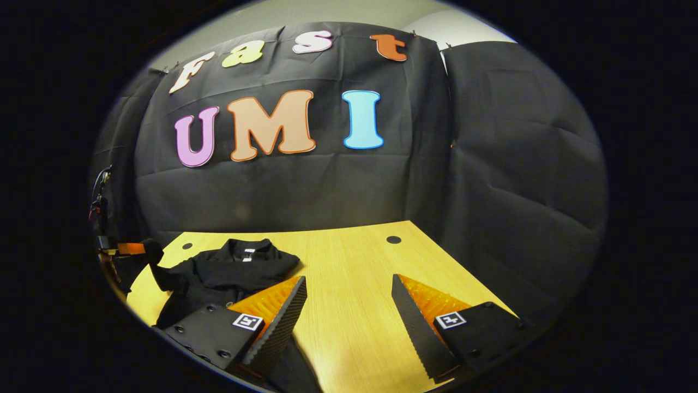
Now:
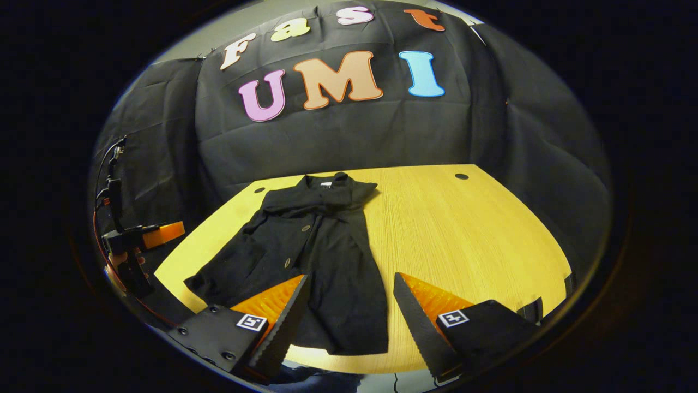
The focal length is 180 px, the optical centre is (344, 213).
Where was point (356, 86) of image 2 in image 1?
[287, 135]
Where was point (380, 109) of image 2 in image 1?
[311, 164]
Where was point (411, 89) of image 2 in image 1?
[347, 140]
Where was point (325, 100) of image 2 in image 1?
[253, 151]
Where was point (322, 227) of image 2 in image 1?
hidden
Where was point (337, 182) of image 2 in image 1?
[260, 253]
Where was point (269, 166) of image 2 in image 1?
[197, 219]
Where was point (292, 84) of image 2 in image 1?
[223, 127]
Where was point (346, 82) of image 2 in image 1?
[277, 130]
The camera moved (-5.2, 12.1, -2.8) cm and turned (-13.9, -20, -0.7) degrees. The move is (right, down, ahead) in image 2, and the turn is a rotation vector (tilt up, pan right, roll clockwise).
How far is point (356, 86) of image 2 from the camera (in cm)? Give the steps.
Match in image 1: (287, 135)
Lens distortion: too large to triangulate
Estimated depth ≈ 57.7 cm
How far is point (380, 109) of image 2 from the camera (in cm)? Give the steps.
Match in image 1: (311, 164)
Lens distortion: too large to triangulate
Estimated depth ≈ 62.8 cm
